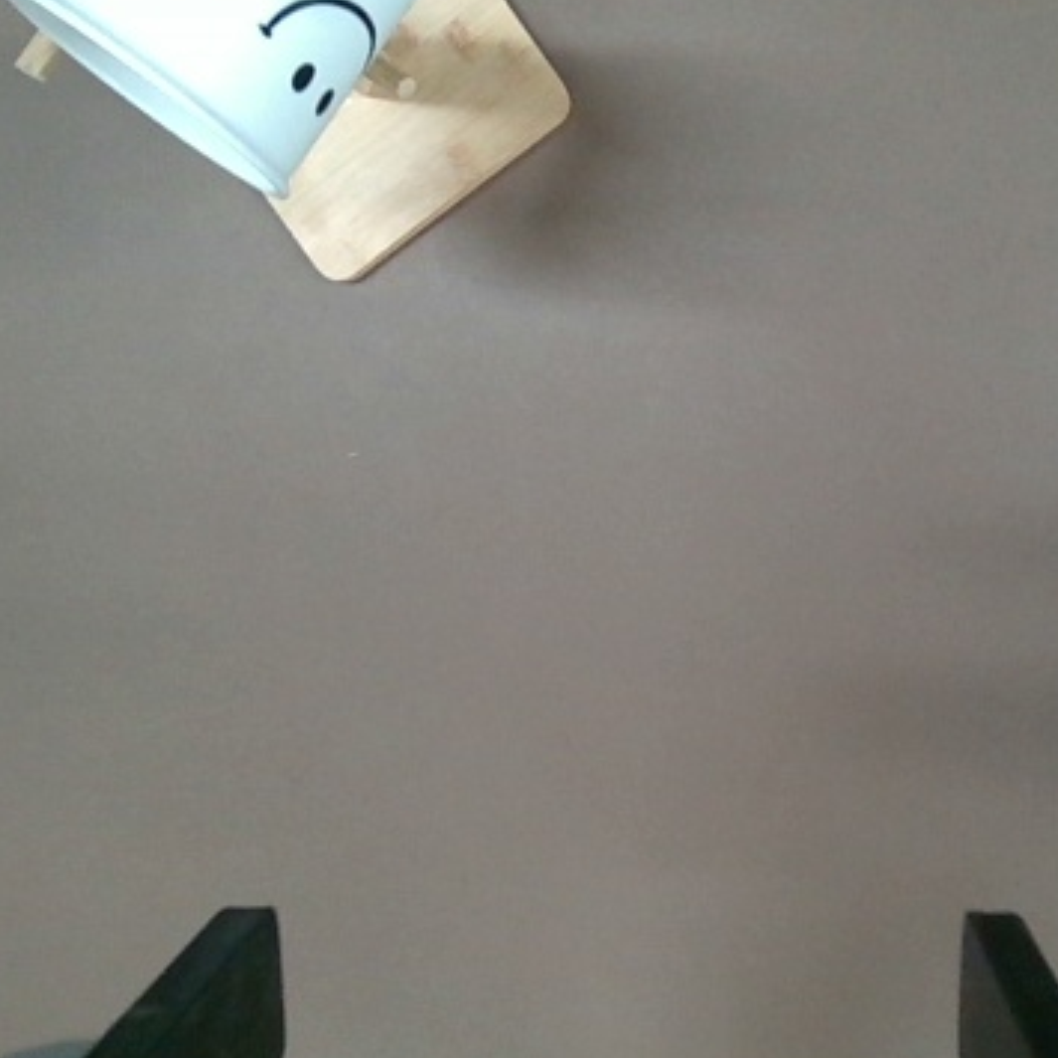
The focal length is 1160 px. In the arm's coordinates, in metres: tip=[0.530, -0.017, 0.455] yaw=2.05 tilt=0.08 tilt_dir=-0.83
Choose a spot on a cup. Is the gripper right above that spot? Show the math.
Cup: pixel (239, 31)
Spot straight below the gripper: (742, 559)
Offset right in the picture ≈ -0.124 m
Offset up in the picture ≈ 0.187 m
Picture right, in the arm's axes = (cos(yaw), sin(yaw)) = (cos(2.05), sin(2.05)) = (-0.461, 0.887)
Picture up, in the arm's axes = (-sin(yaw), cos(yaw)) = (-0.887, -0.461)
Move = offset right · picture right + offset up · picture up = -0.124 · (-0.461, 0.887) + 0.187 · (-0.887, -0.461) = (-0.109, -0.196) m
Goal = tip + move = (0.530, -0.017) + (-0.109, -0.196) = (0.421, -0.213) m
Length of the move = √((-0.109)² + (-0.196)²) = 0.224 m
Lined up (within 0.02 m)? 0.224 ≥ 0.02, so no
